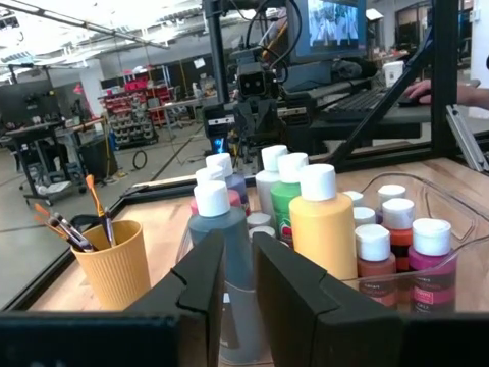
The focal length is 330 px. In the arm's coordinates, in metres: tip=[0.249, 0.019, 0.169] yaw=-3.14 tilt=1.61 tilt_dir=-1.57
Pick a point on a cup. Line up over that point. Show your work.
Cup: pixel (115, 265)
Where the gripper would land: below the image
Error right in the image: about -0.140 m
Error up in the image: about 0.221 m
Image right, in the arm's axes = (cos(yaw), sin(yaw)) = (cos(-3.14), sin(-3.14)) = (-1.000, -0.002)
Image up, in the arm's axes = (-sin(yaw), cos(yaw)) = (0.002, -1.000)
Move = error right * image right + error up * image up = -0.140 * (-1.000, -0.002) + 0.221 * (0.002, -1.000) = (0.140, -0.221) m
Goal = tip + move = (0.249, 0.019) + (0.140, -0.221) = (0.389, -0.202) m
Length of the move = sqrt(0.140^2 + (-0.221)^2) = 0.262 m
Lined up already (within 0.02 m)? 0.262 >= 0.02, so no
